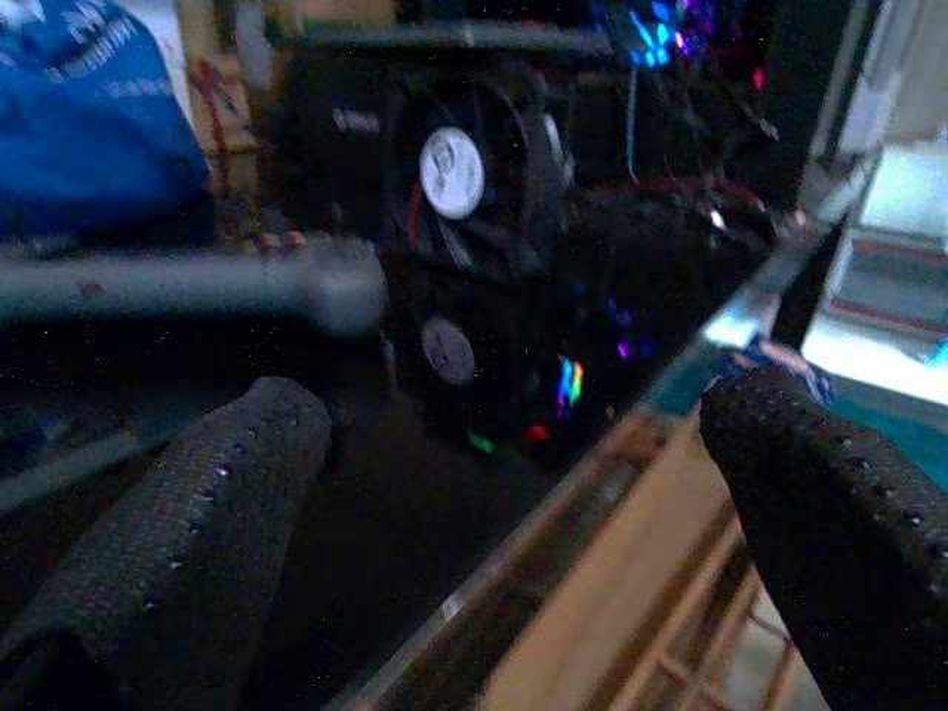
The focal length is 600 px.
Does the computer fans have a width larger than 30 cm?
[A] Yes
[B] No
[B] No
